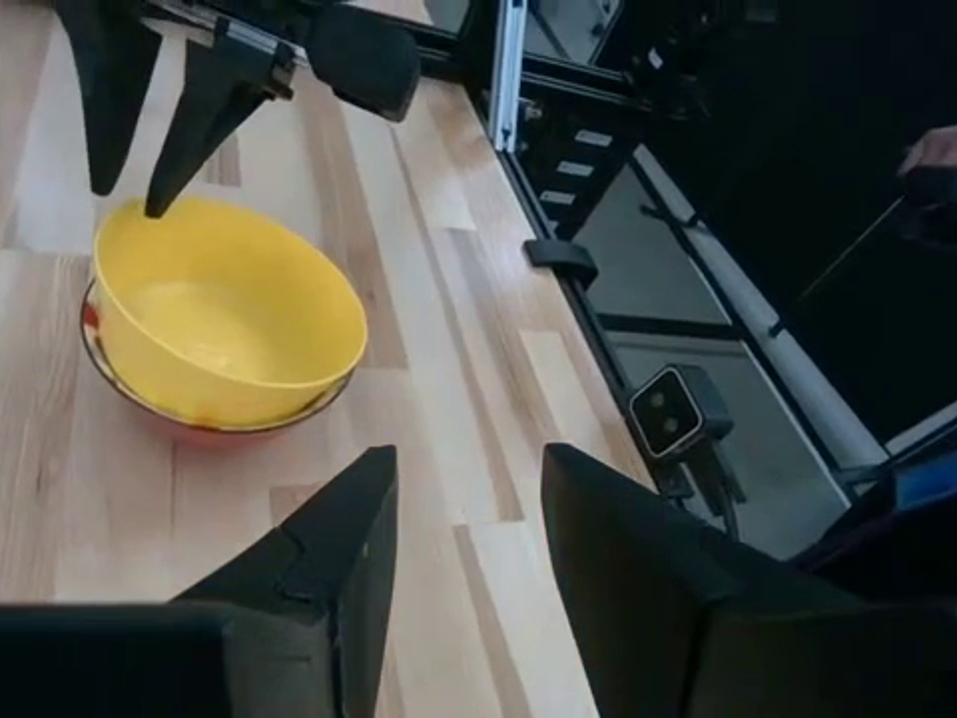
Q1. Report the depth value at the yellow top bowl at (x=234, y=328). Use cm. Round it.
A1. Close to 32 cm.

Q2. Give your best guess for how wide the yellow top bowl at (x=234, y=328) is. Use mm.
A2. Approximately 114 mm.

